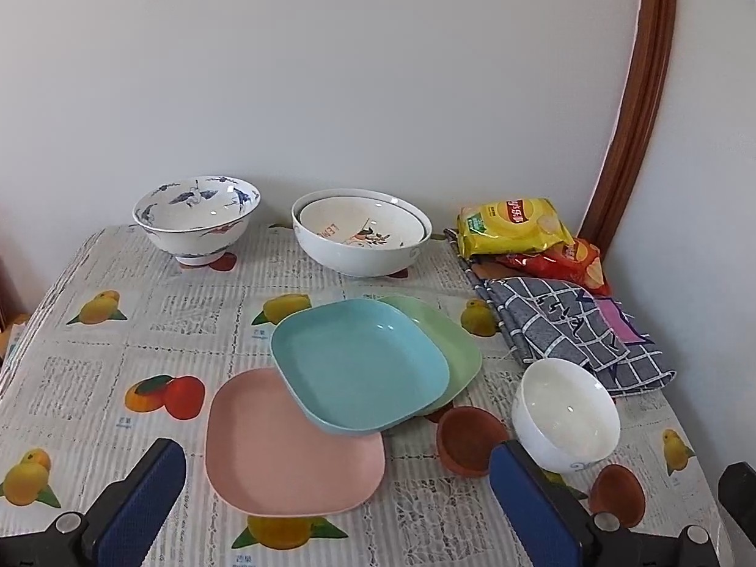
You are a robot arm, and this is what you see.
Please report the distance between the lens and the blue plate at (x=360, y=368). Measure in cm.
34.7
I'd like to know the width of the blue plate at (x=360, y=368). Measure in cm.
13.5
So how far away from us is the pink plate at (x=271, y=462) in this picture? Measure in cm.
29.9
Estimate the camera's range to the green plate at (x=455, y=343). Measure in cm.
41.0
